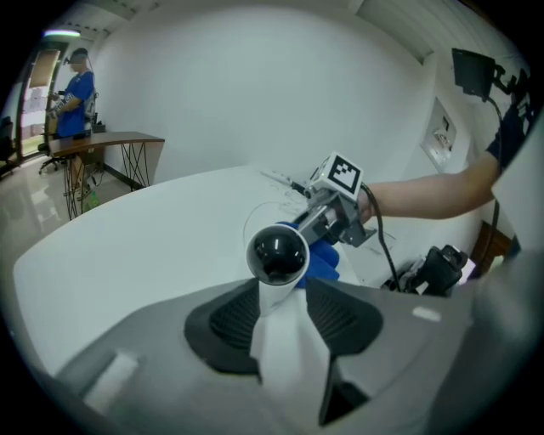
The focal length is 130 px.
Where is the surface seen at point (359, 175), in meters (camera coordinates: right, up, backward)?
(0.133, 0.065, -0.182)

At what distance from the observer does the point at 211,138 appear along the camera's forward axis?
89.5 cm

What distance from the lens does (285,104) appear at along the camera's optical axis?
2.445ft

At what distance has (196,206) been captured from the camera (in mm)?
274

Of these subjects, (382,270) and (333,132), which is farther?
(382,270)

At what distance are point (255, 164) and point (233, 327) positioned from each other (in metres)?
1.027

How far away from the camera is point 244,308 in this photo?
8.4cm

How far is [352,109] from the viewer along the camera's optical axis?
0.681m

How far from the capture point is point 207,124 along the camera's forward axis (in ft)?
2.781

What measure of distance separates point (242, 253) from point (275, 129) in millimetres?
935

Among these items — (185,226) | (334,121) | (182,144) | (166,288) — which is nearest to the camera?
(166,288)

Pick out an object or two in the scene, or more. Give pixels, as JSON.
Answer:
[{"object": "cloth", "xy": [321, 259]}]

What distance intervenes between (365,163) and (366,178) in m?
0.122

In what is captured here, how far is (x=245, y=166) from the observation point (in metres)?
0.866

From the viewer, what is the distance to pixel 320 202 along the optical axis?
19.9 cm

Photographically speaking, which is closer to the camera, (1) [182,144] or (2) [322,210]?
(2) [322,210]

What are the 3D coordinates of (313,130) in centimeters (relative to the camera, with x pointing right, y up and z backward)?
(26.3, 61.5, -80.6)

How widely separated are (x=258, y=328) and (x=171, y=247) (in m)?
0.172
